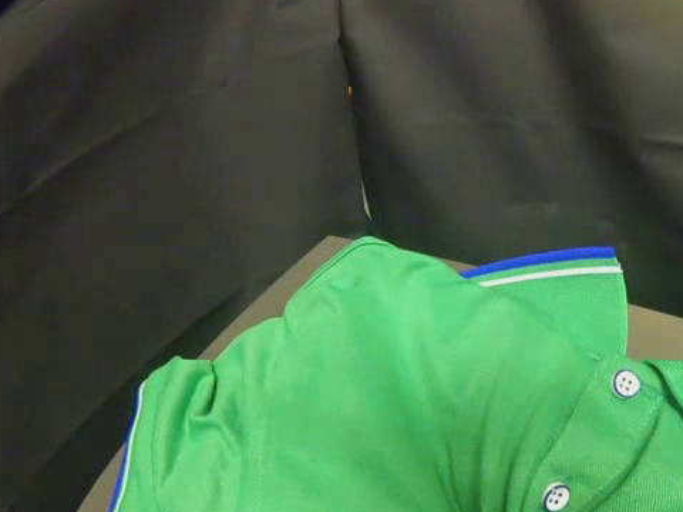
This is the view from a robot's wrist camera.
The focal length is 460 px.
Where along the depth axis is the spot at pixel (440, 44), counting from the camera? Roughly is fine. Tell me briefly.
The depth is 594 mm.
Please tell me the depth of the spot at pixel (558, 138) as seen from the camera. Roughly is fine. Tell me briefly.
592 mm.
Which is farther from the spot the photo was taken from, the spot at pixel (619, 98) or the spot at pixel (636, 286)? Tell me briefly.
That's the spot at pixel (636, 286).
How far away does the spot at pixel (222, 492) sit from the point where this was shot? Roughly is fine. Tell me briefly.
Close to 167 mm.
Tell me the distance between the spot at pixel (558, 138) and the spot at pixel (164, 211). Roughly is fine. Tell me briefly.
Estimated: 539 mm.
